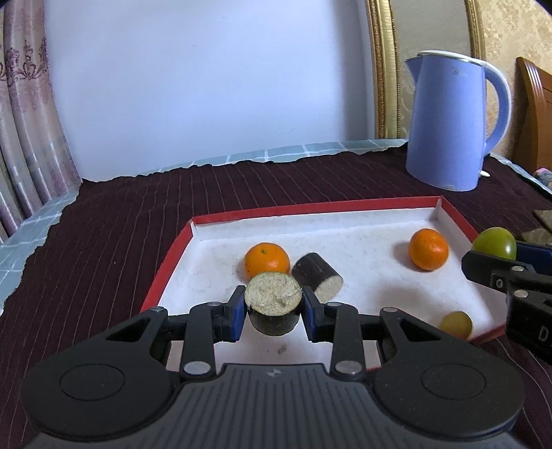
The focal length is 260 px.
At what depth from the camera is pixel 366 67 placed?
0.637m

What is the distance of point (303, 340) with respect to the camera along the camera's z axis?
7.54 inches

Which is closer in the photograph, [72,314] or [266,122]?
[72,314]

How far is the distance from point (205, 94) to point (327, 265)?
29.97 inches

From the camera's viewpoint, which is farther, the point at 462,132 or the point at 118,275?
the point at 462,132

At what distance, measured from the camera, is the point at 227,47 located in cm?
65.4

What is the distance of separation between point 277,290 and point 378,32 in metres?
0.733

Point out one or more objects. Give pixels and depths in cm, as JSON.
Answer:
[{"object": "small yellow fruit", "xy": [455, 324], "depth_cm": 15.0}, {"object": "red-rimmed tray", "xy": [174, 248], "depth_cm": 25.7}, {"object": "dark-skinned cut stub", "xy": [273, 308], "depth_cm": 12.9}]

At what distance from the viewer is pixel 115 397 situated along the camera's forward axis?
42 mm

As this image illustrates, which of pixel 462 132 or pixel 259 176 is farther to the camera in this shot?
pixel 259 176

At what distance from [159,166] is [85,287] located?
732 millimetres

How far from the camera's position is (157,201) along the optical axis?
43.6 cm

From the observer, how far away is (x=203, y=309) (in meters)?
0.098

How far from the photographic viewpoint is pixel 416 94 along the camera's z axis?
0.352 m

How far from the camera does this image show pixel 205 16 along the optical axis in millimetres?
586

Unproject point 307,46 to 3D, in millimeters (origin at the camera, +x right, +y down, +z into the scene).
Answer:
(104, -560, 641)

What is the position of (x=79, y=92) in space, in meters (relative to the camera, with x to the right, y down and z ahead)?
(-0.781, -0.552, 0.705)

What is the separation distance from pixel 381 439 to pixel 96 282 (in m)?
0.344
